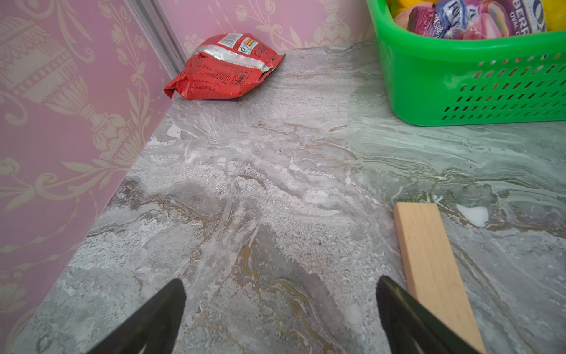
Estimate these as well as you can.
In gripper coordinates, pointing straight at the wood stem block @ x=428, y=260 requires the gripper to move down.
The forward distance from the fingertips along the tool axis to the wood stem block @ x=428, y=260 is 1.4 inches.
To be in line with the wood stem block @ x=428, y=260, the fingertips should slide 4.0 inches right.
